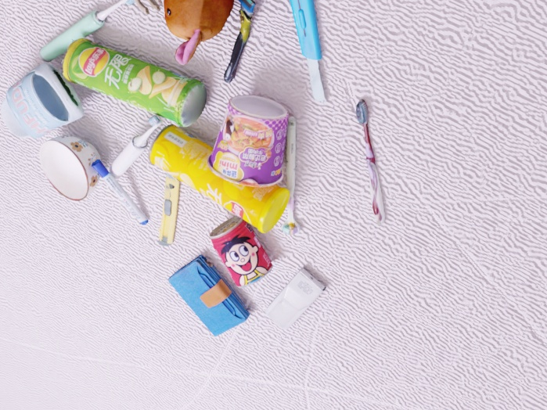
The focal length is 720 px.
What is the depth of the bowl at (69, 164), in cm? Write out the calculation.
Opposite edges: (70, 136), (70, 199)
Physical span parallel to the image plane ≈ 10.6 cm
Span in the image = 199 - 136 = 63 px
Depth = focal length · physical span / span in the image = 720 · 10.6 / 63 = 121.1 cm
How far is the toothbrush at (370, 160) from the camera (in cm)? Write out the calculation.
Opposite edges: (360, 99), (381, 221)
Physical span parallel to the image plane ≈ 16.7 cm
Span in the image = √((381 - 360)² + (221 - 99)²) = 124 px
Depth = focal length · physical span / span in the image = 720 · 16.7 / 124 = 97.0 cm
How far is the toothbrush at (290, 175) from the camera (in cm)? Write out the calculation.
Opposite edges: (290, 117), (289, 233)
Physical span parallel to the image plane ≈ 16.9 cm
Span in the image = √((290 - 289)² + (233 - 117)²) = 116 px
Depth = focal length · physical span / span in the image = 720 · 16.9 / 116 = 104.9 cm
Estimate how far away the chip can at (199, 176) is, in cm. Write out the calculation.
Opposite edges: (154, 142), (282, 215)
Physical span parallel to the image plane ≈ 21.6 cm
Span in the image = √((282 - 154)² + (215 - 142)²) = 147 px
Depth = focal length · physical span / span in the image = 720 · 21.6 / 147 = 105.8 cm
